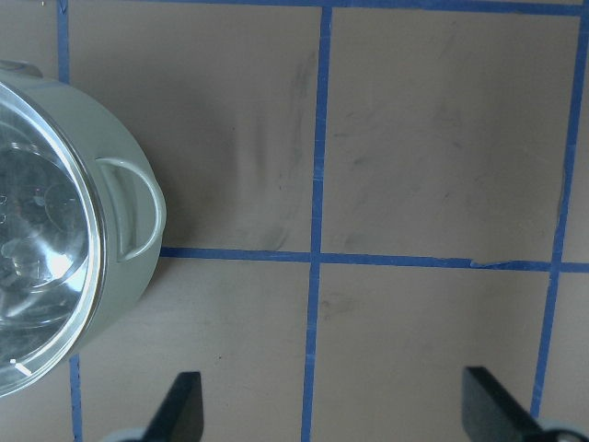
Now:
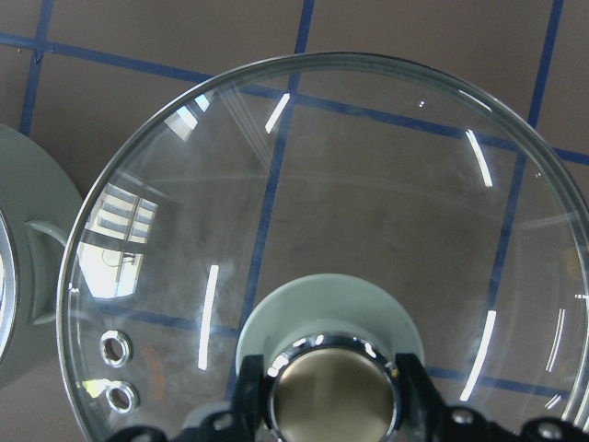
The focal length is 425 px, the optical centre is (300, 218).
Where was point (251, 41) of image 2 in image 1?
out of view
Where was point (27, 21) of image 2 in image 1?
out of view
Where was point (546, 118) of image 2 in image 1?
out of view
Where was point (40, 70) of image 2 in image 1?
[67, 20]
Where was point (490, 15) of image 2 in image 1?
out of view
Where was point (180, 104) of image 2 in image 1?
moved
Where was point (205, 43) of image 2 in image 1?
out of view
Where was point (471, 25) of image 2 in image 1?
out of view
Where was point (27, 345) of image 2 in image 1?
[119, 283]
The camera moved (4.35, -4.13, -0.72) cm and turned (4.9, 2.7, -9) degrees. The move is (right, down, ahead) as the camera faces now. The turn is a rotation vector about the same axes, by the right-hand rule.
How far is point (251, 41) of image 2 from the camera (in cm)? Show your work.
Same point in image 1: out of view, so can't triangulate
Estimated depth ≈ 40.3 cm
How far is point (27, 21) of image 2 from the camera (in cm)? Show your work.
Same point in image 1: out of view, so can't triangulate
Estimated depth ≈ 39.7 cm
